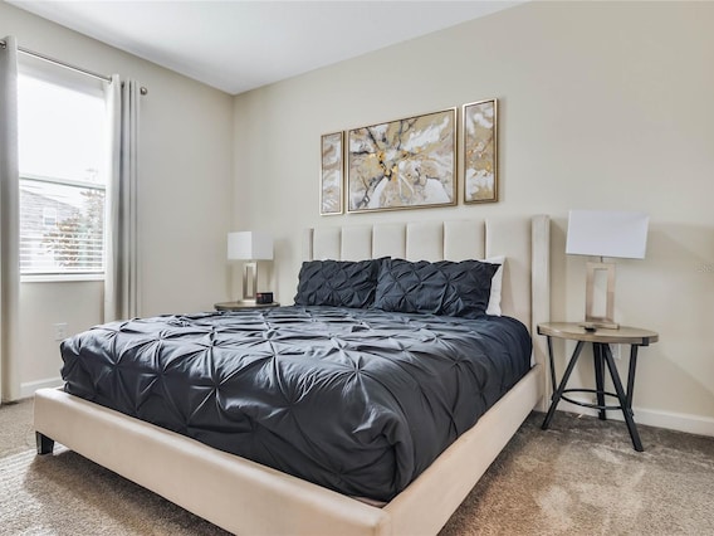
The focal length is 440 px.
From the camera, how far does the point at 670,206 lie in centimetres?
254

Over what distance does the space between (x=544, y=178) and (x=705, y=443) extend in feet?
5.60

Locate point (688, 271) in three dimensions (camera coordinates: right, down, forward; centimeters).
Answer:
(184, 2, 250)

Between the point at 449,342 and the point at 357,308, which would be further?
the point at 357,308

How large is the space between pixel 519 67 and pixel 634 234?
54.4 inches

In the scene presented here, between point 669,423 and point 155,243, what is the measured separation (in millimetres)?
3927

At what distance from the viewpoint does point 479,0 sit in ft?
9.61

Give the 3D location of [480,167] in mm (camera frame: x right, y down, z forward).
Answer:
(870, -705, 3112)

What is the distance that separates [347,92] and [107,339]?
282 centimetres

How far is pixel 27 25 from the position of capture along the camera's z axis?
9.72ft

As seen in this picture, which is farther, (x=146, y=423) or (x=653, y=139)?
(x=653, y=139)

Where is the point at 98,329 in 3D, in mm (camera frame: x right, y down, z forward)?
(-1248, 294, 2057)

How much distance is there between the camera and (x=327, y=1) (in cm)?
293

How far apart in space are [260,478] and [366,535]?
1.17ft

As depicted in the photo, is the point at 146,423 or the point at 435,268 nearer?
the point at 146,423

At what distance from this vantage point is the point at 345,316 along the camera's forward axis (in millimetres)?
2515

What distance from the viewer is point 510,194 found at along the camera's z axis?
303 cm

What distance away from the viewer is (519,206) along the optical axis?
299 cm

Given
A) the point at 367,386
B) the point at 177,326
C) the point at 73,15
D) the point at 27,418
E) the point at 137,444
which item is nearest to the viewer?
the point at 367,386

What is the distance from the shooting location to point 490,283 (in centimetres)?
275

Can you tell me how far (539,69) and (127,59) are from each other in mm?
3232

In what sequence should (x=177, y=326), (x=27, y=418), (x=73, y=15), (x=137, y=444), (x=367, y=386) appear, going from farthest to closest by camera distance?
(x=73, y=15)
(x=27, y=418)
(x=177, y=326)
(x=137, y=444)
(x=367, y=386)

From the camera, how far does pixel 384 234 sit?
134 inches
